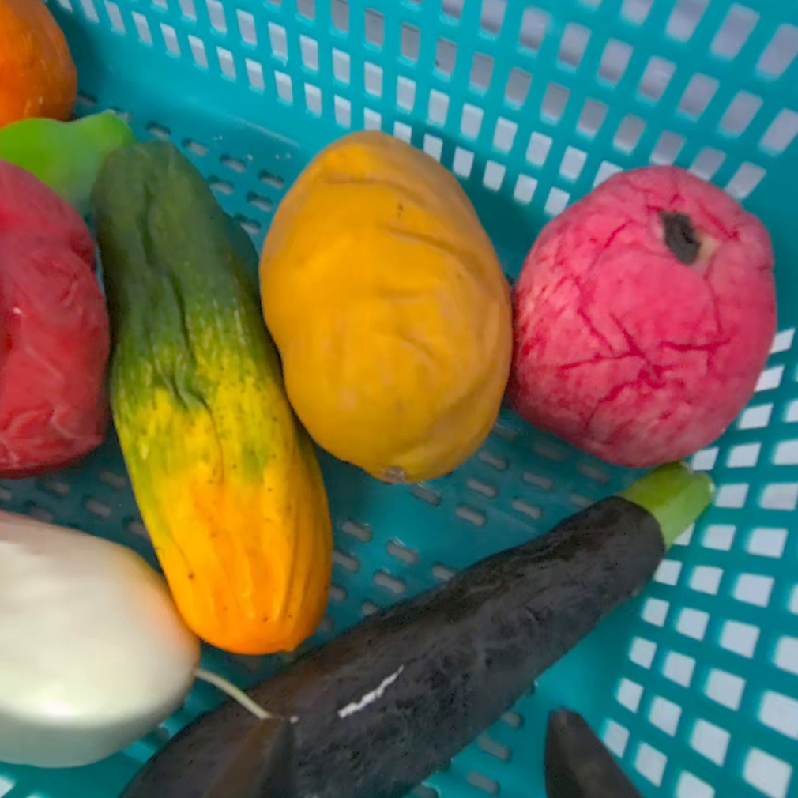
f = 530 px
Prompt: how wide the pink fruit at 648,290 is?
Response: 2.5 in.

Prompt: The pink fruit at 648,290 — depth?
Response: 4.9 in.

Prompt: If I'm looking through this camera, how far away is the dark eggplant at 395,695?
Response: 4.9 in.

